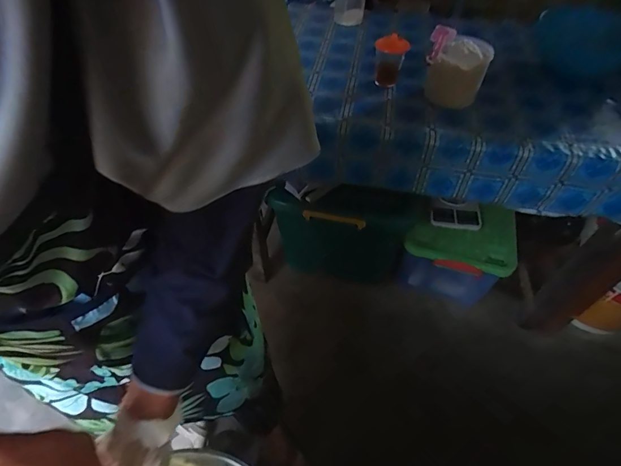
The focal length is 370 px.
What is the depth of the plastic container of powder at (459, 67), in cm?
85.6
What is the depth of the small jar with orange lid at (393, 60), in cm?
89.3
